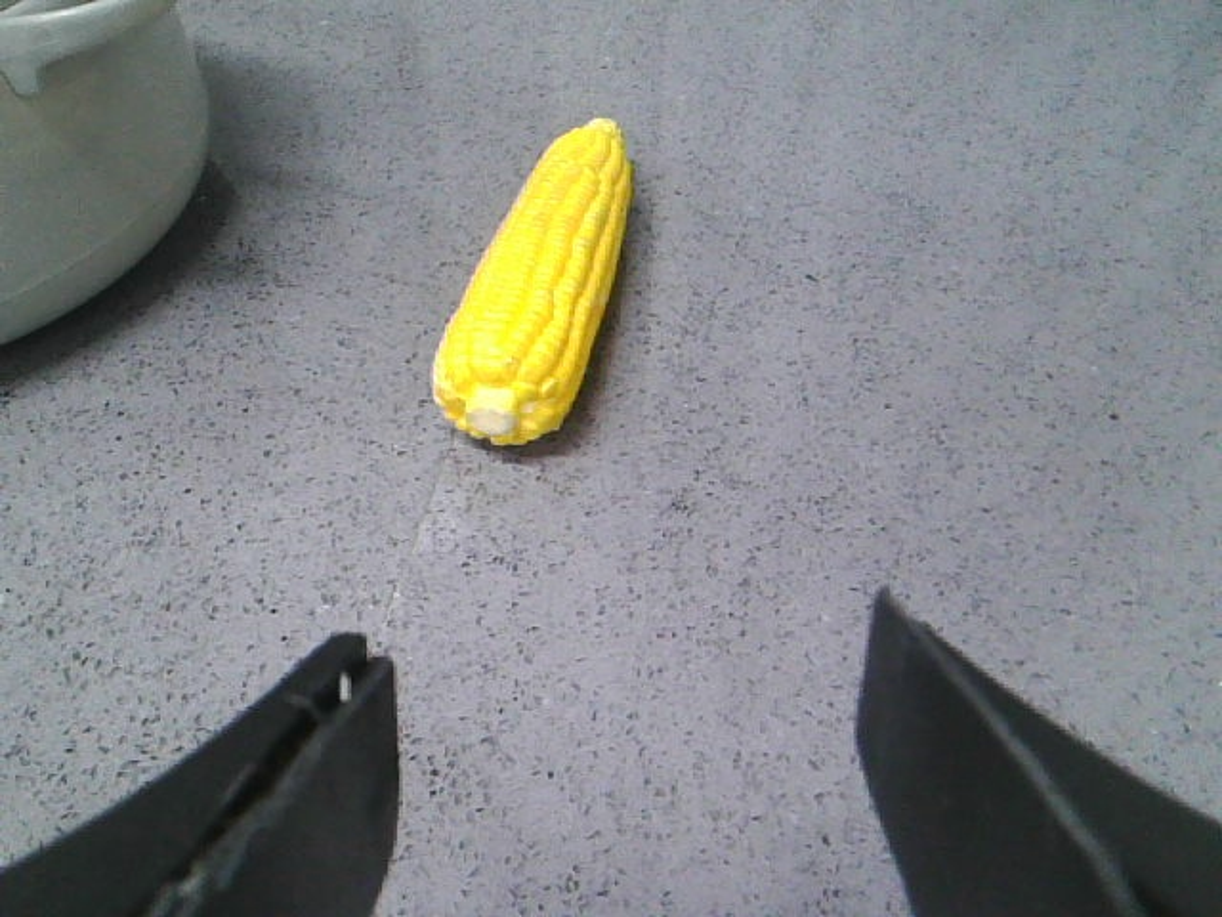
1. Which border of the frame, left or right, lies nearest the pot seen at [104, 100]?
left
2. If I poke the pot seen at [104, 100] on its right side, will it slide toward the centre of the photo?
no
